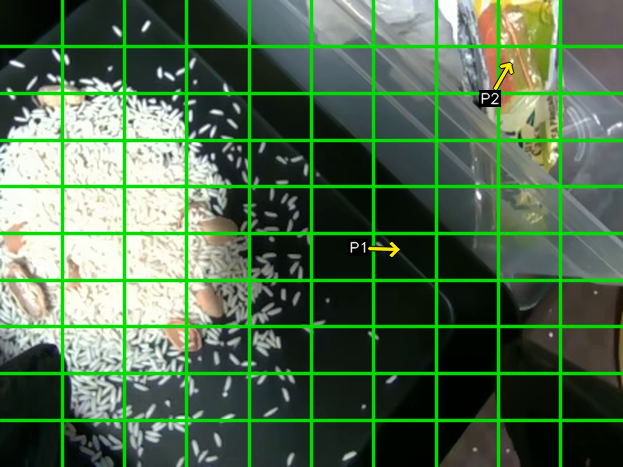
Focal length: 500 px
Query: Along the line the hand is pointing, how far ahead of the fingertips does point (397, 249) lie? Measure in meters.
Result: 0.141m.
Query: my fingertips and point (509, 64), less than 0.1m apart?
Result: No
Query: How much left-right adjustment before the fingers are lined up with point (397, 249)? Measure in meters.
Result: About 0.060m to the right, I think.
